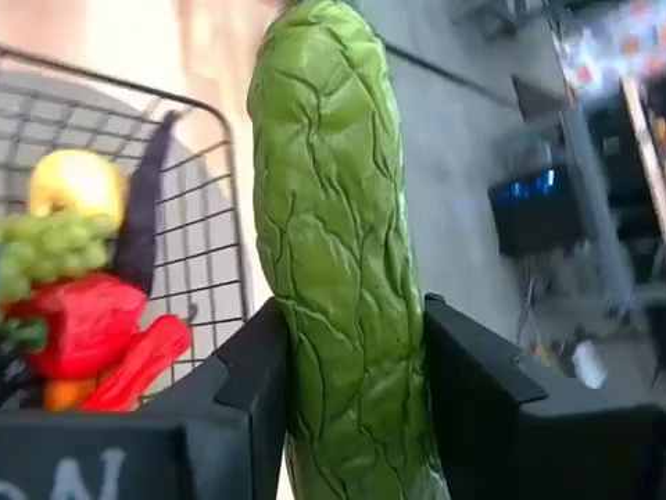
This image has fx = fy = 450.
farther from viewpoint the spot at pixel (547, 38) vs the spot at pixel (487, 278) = spot at pixel (547, 38)
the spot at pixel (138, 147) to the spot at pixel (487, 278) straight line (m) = 2.72
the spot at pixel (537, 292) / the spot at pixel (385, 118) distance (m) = 3.44
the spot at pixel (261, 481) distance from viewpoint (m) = 0.07
